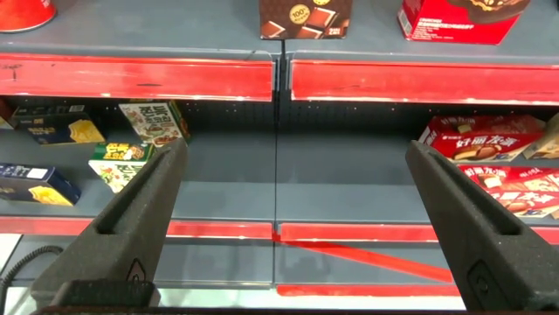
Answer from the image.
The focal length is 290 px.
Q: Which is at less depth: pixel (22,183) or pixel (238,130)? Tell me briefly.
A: Pixel (22,183) is nearer.
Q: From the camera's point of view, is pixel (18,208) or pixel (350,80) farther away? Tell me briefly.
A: Looks like pixel (18,208).
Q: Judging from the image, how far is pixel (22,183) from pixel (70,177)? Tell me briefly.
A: I get 10.6 centimeters.
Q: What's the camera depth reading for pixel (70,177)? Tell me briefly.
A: 63.1 centimeters.
